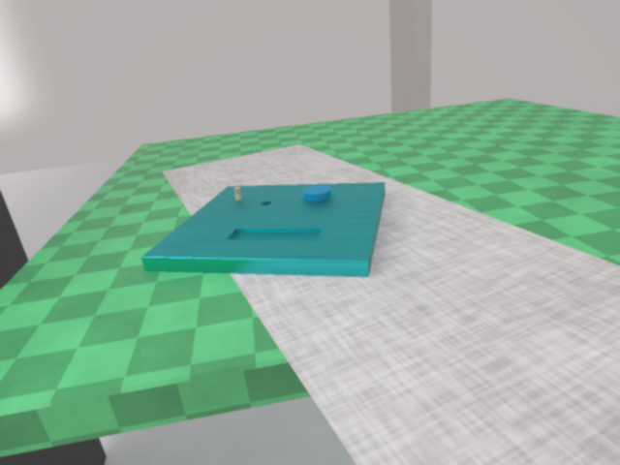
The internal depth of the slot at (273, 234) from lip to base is 0.4 cm.
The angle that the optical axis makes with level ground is 23°.
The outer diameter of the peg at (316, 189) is 2.8 cm.
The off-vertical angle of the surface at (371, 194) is 90°.
